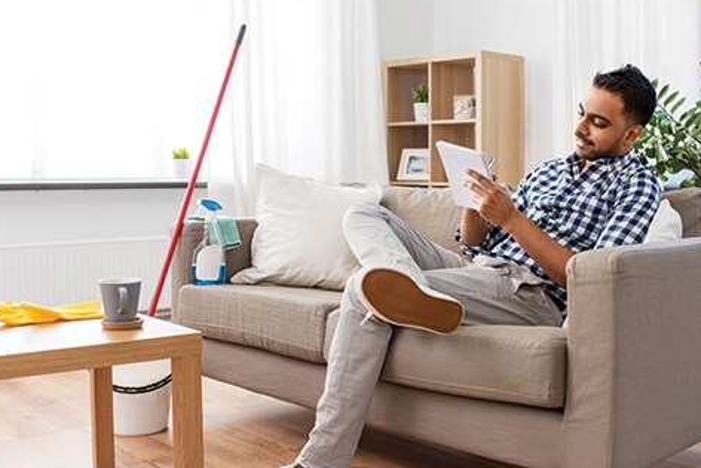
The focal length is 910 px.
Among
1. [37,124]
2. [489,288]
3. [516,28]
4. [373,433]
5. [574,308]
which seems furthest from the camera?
[516,28]

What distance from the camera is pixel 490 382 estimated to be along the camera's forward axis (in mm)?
1867

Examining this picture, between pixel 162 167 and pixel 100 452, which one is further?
pixel 162 167

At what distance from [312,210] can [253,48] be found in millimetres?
1651

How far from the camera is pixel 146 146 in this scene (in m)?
4.21

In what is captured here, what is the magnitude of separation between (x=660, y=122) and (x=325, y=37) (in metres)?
1.71

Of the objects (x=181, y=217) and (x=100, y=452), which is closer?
(x=100, y=452)

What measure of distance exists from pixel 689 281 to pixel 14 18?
3020 mm

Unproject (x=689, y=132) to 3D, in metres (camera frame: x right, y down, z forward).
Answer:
(1.31, -0.39, 3.51)

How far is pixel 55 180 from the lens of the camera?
156 inches

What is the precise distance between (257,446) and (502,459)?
2.58ft

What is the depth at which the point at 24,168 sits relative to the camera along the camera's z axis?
3.88 meters

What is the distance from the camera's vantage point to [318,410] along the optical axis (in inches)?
78.3

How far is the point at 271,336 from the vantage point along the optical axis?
243 centimetres

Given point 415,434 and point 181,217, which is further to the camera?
point 181,217

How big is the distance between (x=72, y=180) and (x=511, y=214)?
2519 millimetres

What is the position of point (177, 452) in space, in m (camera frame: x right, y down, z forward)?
(-0.35, 0.45, 1.87)

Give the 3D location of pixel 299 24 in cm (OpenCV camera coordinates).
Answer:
(-25, -101, 440)

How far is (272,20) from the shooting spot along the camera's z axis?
4299mm

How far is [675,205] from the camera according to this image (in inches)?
88.1

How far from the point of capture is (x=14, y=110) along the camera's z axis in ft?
12.6

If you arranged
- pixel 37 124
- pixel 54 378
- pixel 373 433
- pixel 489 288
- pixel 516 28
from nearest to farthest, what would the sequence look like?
1. pixel 489 288
2. pixel 373 433
3. pixel 54 378
4. pixel 37 124
5. pixel 516 28

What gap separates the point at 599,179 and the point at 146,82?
2604 millimetres
